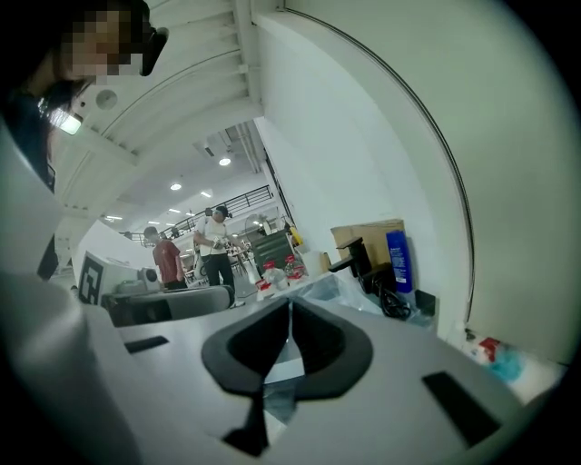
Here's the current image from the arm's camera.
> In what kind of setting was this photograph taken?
A large indoor workspace
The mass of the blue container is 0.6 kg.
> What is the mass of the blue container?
The mass of the blue container is 0.6 kg.
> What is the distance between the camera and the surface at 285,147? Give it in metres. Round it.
About 1.23 metres.
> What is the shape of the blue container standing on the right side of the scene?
The blue container is cylindrical.
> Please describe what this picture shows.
A wide-angle view shows a black gripper over a light grey surface, with a blue container, a cardboard box and bottles with red tops beyond it, a person leaning in at the upper left, and people standing in the background of a white-walled indoor space.
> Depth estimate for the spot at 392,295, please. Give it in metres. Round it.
0.28 metres from the camera.
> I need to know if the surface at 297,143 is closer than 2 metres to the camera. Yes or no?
Yes
